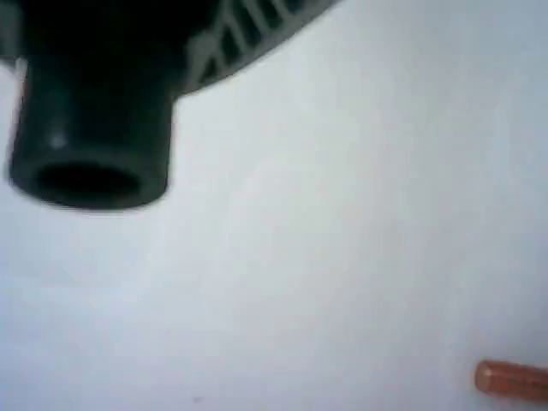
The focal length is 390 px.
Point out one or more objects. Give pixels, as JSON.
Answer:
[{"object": "black sleeve", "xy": [91, 111]}]

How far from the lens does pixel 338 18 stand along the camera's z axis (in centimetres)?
22.2
